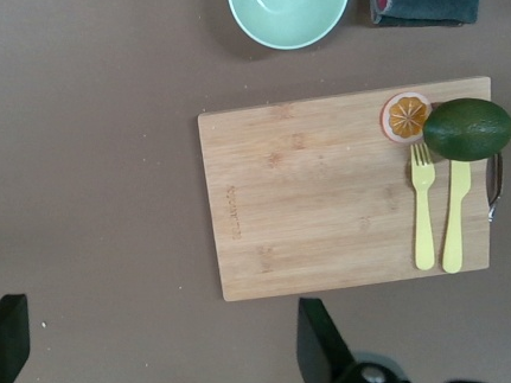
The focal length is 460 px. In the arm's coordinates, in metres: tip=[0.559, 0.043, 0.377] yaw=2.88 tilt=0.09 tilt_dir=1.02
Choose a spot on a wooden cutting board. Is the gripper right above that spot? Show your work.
Wooden cutting board: at (311, 193)
Spot straight below the gripper: (193, 127)
Error right in the image ≈ 0.138 m
Error up in the image ≈ -0.078 m
Image right, in the arm's axes = (cos(yaw), sin(yaw)) = (cos(2.88), sin(2.88)) = (-0.966, 0.259)
Image up, in the arm's axes = (-sin(yaw), cos(yaw)) = (-0.259, -0.966)
Move = error right × image right + error up × image up = 0.138 × (-0.966, 0.259) + (-0.078) × (-0.259, -0.966) = (-0.113, 0.111) m
Goal = tip + move = (0.559, 0.043) + (-0.113, 0.111) = (0.446, 0.154) m
Distance to move = √((-0.113)² + 0.111²) = 0.158 m
Lined up (within 0.02 m)? 0.158 ≥ 0.02, so no
